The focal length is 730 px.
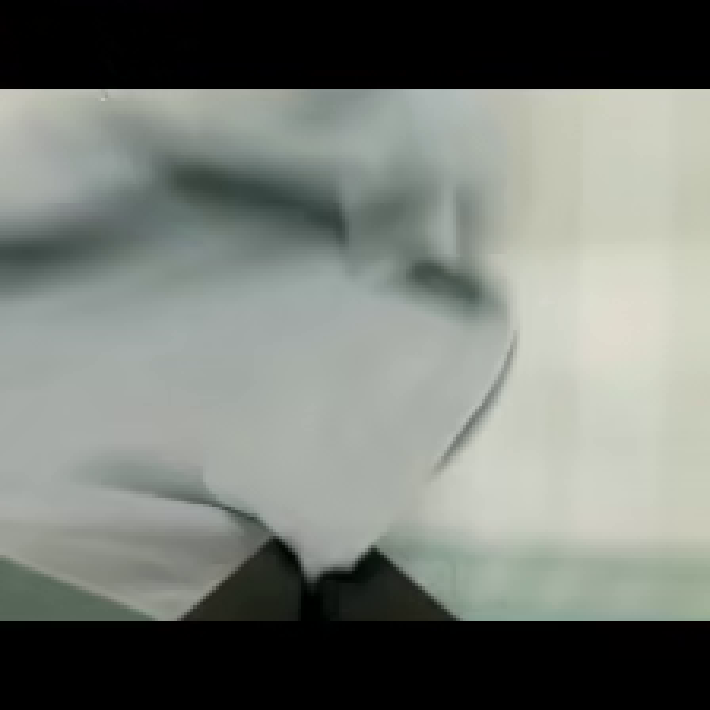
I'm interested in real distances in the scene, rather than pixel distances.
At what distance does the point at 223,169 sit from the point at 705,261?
24.2 centimetres

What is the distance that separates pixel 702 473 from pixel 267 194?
25.8cm

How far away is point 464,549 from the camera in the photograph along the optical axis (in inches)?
15.44

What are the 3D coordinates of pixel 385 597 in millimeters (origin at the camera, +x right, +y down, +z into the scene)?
(15, 39, 141)

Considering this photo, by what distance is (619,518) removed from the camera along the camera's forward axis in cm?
36.8

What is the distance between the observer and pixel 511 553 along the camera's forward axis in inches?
15.11

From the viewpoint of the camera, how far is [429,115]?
1.222 ft

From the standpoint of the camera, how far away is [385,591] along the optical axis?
0.145 meters

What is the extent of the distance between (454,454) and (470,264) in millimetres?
103

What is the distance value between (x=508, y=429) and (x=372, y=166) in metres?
0.156

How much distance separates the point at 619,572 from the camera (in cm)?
36.6

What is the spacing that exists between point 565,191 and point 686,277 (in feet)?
0.234

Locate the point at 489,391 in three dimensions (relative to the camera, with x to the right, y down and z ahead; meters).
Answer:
(0.097, -0.002, 0.388)

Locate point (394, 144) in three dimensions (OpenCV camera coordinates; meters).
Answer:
(0.045, -0.130, 0.376)

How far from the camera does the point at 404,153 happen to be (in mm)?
377

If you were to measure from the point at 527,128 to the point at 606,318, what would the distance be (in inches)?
4.08

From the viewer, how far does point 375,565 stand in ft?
0.514

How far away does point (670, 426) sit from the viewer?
14.25 inches
